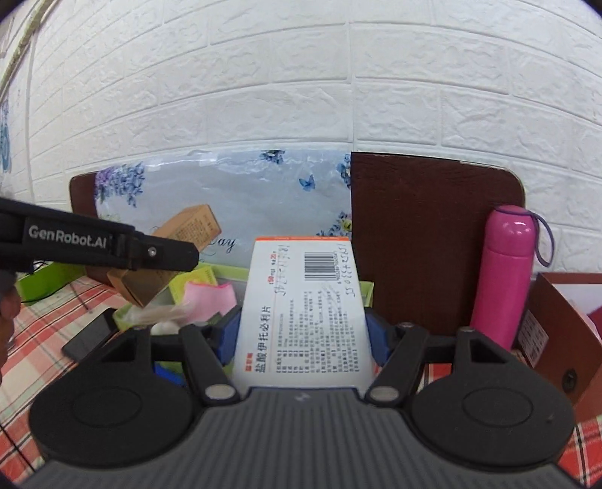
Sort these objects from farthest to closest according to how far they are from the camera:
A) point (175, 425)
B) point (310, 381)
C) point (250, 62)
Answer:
point (250, 62), point (310, 381), point (175, 425)

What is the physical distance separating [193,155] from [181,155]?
0.092 feet

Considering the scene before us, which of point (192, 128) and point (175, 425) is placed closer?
point (175, 425)

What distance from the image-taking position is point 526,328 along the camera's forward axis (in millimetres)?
280

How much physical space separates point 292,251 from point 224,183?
22.6 centimetres

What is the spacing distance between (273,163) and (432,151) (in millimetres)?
188

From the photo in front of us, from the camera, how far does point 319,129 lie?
12.53 inches

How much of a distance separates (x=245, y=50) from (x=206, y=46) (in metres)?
0.070

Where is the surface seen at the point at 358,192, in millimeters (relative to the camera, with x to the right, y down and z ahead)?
(63, -57, 310)

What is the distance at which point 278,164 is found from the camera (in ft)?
1.064

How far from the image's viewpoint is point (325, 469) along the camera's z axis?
0.036 meters

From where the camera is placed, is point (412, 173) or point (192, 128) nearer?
point (412, 173)

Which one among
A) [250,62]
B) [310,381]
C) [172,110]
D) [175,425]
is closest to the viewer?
[175,425]

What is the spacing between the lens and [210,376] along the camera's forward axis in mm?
62

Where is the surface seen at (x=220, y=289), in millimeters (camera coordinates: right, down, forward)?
(-109, 61, 362)

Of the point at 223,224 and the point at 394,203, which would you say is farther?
the point at 223,224

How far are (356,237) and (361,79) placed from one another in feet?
0.620

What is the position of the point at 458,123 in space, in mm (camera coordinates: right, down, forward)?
(180, -138, 266)

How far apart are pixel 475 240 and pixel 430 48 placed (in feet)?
0.768

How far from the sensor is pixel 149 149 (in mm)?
400

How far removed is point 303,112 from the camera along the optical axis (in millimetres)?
316

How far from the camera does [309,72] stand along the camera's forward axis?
29.6cm

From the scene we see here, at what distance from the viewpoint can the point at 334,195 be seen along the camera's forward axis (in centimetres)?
31.6
